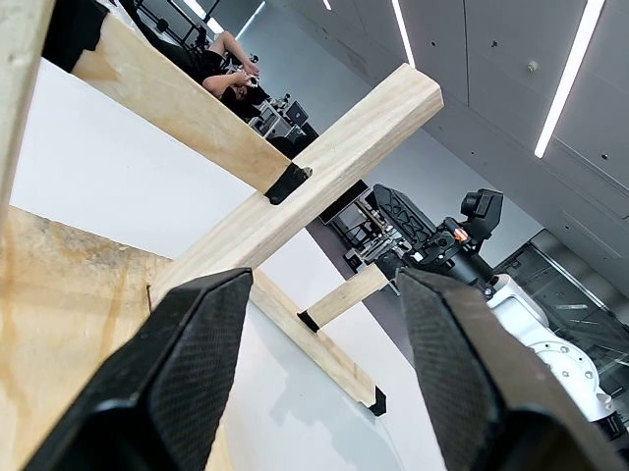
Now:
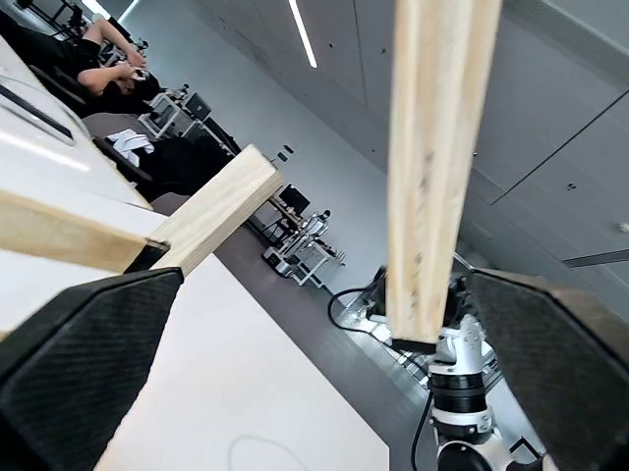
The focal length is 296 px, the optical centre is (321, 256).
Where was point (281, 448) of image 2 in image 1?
[385, 444]
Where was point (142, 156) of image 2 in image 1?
hidden
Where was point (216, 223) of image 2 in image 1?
[364, 147]
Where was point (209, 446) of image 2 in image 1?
[316, 419]
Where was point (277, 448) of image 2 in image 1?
[381, 443]
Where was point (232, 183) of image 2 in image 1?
[384, 102]
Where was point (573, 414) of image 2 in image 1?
on the gripper
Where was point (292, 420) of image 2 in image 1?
[393, 417]
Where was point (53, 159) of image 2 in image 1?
hidden
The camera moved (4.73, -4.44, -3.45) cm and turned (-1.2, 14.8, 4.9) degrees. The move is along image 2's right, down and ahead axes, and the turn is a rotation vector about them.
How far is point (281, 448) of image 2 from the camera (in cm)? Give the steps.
In image 1: (385, 444)
Lens distortion: small
Without the rotation = (385, 444) rotated by (1.2, -14.8, -4.9) degrees = (322, 428)
Shift in x = 322 - 281 = 41 px
Pixels from centre = 322 - 321 = 1 px
Depth = (focal length · move right - pixels from centre · move ahead) / shift = (296 · 4.73 - 1 · (-3.45)) / 41 = (1400.08 - (-3.45)) / 41 = 1403.53 / 41 = 34.2 cm
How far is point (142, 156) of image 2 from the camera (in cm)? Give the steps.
In image 1: hidden, so can't triangulate
Estimated depth ≈ 147.8 cm
